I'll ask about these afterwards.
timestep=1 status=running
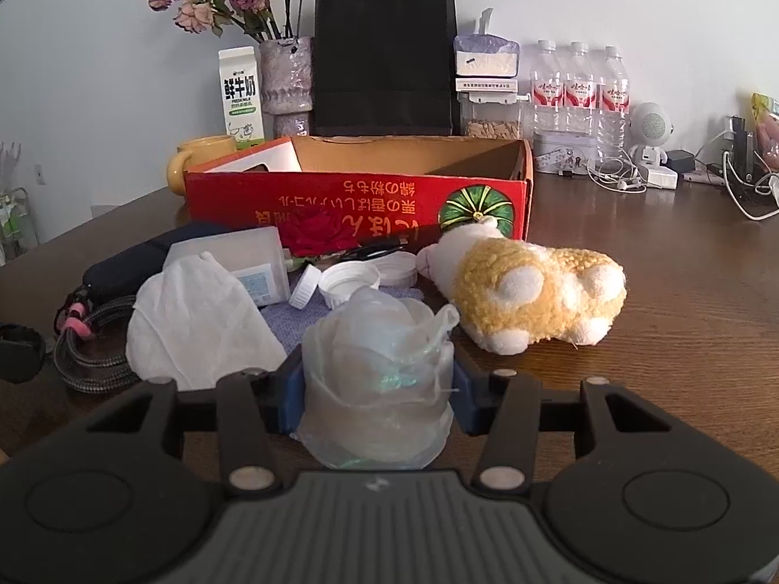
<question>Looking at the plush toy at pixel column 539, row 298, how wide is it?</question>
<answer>2.4 in.</answer>
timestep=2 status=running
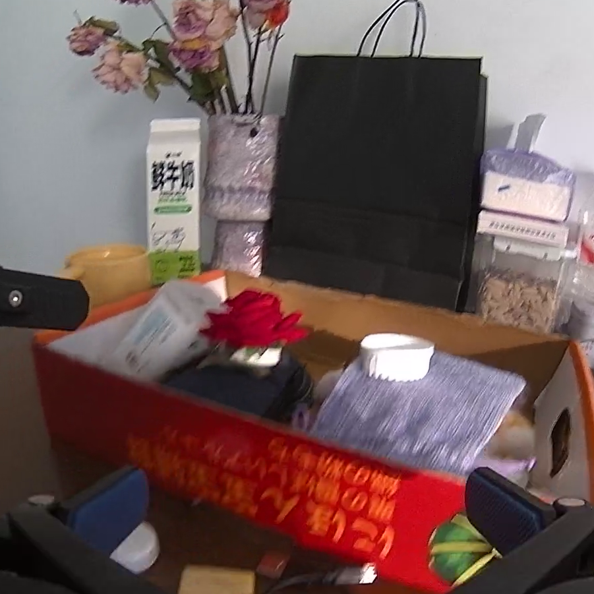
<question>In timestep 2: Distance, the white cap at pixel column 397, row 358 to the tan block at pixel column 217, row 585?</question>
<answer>5.9 in.</answer>
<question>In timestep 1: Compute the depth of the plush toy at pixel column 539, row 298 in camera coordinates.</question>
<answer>8.0 in.</answer>
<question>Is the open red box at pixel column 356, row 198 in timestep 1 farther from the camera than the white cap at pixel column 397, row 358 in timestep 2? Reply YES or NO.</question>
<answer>YES.</answer>
